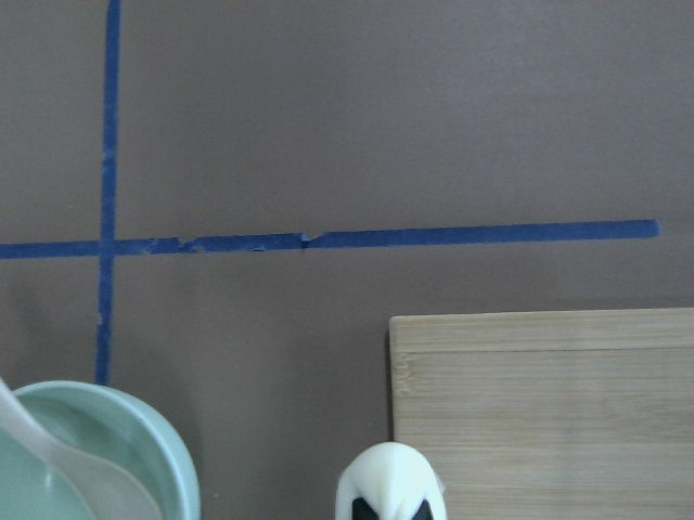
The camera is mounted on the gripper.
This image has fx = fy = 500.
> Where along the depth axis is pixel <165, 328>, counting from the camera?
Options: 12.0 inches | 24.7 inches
12.0 inches
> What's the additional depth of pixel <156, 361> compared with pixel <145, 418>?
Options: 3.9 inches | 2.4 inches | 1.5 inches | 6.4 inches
2.4 inches
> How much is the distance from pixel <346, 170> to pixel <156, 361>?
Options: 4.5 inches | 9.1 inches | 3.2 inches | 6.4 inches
6.4 inches
